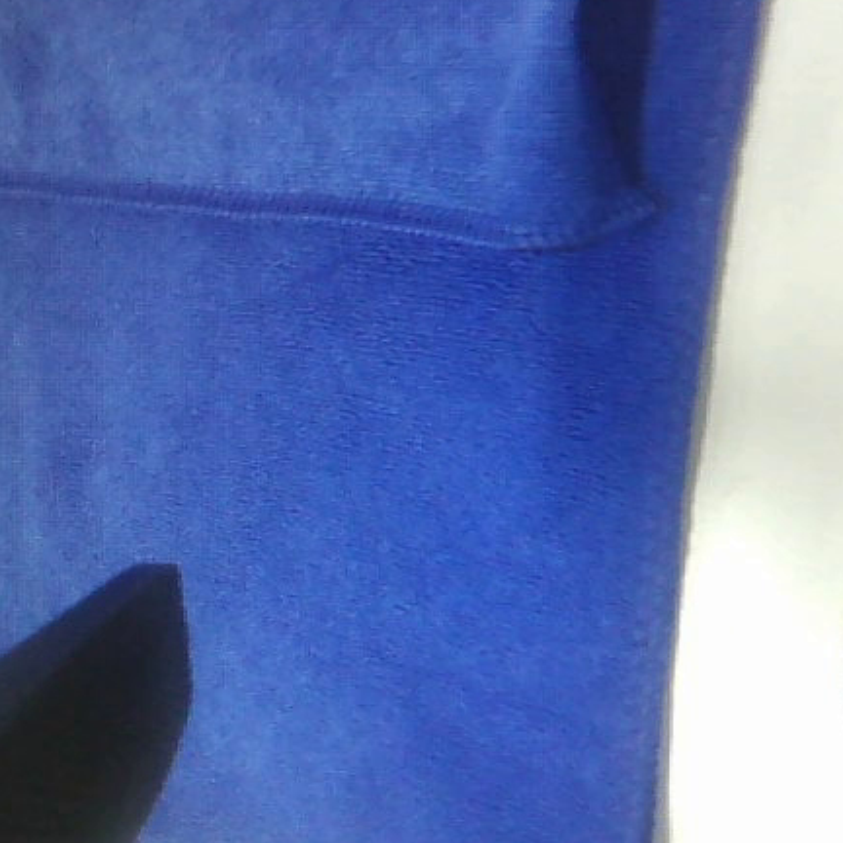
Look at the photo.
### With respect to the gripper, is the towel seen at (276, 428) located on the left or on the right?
left

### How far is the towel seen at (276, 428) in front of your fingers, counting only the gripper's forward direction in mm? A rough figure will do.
85

